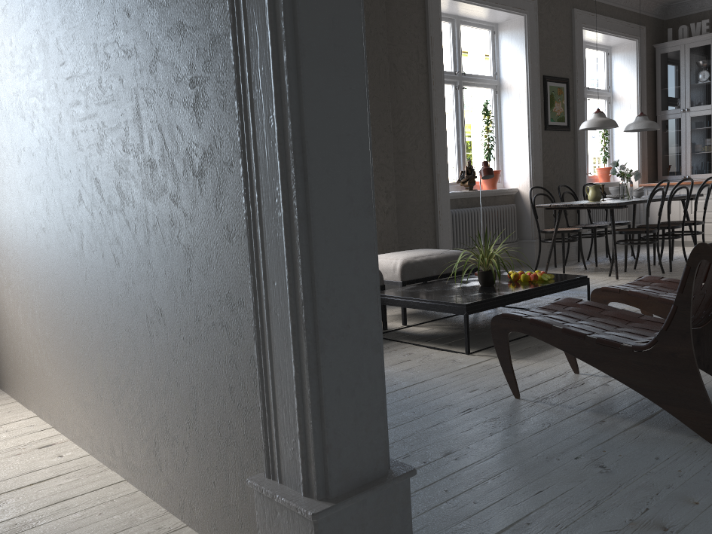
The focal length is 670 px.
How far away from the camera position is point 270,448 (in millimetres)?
1534

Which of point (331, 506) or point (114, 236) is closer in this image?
point (331, 506)

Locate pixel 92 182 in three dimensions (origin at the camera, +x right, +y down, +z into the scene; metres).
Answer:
(-0.88, -0.28, 2.28)

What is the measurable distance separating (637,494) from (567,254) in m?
5.74

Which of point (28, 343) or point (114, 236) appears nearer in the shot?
point (114, 236)

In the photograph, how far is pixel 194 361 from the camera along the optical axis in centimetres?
184

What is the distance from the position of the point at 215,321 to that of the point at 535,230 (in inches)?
246

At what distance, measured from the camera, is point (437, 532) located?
185 centimetres

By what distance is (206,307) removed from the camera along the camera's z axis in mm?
1748

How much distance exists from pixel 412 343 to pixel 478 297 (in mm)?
518

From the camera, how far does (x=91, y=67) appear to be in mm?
2163

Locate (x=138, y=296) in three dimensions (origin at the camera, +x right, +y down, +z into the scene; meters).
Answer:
(-0.67, 0.09, 2.09)

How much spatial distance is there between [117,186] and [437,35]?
4.86 metres

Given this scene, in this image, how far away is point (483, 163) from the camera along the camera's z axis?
475 cm

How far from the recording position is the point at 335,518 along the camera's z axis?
1413 mm

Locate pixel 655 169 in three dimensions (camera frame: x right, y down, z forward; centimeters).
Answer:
(426, -139, 929)

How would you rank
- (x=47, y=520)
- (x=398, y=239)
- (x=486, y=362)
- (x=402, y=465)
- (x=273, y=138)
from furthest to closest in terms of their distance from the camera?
1. (x=398, y=239)
2. (x=486, y=362)
3. (x=47, y=520)
4. (x=402, y=465)
5. (x=273, y=138)

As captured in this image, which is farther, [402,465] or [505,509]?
[505,509]

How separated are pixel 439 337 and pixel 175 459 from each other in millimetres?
2508

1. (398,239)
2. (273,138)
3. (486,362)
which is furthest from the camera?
(398,239)

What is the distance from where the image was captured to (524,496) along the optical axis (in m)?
2.02

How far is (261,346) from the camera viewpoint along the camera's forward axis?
1.51 meters

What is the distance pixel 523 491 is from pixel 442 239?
14.9ft
